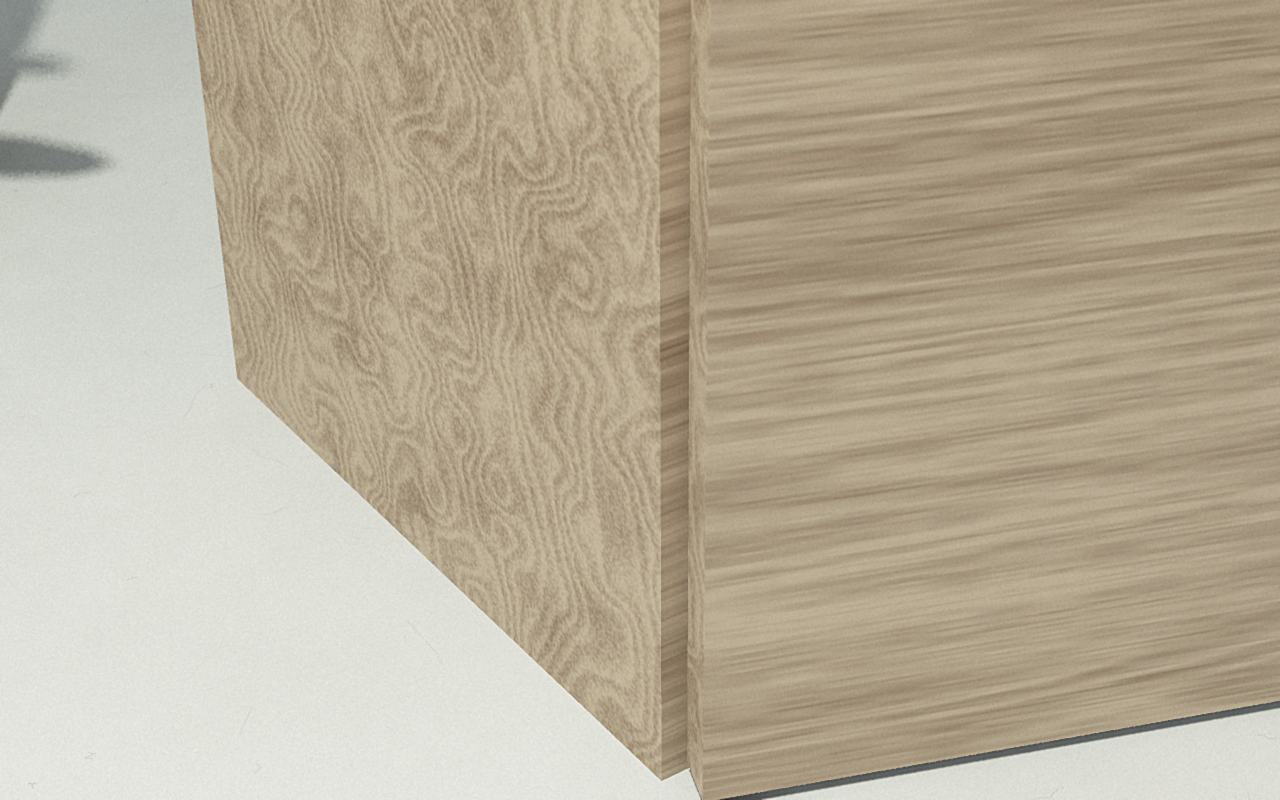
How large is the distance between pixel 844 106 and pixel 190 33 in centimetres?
53.6

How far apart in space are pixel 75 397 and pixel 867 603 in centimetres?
28.3

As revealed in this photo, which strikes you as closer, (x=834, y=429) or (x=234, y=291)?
(x=834, y=429)

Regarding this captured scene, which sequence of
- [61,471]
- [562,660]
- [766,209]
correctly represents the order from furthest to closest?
[61,471]
[562,660]
[766,209]

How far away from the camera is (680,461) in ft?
1.539

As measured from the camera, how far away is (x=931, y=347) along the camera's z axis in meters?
0.452

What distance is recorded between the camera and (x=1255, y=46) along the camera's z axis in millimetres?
434

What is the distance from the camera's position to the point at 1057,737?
1.701 feet

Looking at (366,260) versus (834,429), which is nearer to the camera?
(834,429)

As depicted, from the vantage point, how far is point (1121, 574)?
0.497m

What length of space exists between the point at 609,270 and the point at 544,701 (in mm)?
128

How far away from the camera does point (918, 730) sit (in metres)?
0.506

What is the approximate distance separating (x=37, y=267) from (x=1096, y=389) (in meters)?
0.395

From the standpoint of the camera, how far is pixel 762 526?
1.526 ft

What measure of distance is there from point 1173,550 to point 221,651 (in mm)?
233

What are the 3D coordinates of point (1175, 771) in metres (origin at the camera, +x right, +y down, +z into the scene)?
(0.124, 0.086, 0.514)

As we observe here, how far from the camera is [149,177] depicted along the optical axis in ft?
2.575

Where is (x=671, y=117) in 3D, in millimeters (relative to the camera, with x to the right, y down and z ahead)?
(6, -54, 426)

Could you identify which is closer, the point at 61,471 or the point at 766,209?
the point at 766,209

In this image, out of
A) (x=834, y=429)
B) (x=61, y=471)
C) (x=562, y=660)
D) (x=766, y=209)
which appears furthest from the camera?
(x=61, y=471)

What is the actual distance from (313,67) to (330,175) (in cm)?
2.8

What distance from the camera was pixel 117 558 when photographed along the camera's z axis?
1.931 feet

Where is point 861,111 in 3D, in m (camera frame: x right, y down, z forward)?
(0.042, -0.055, 0.420)
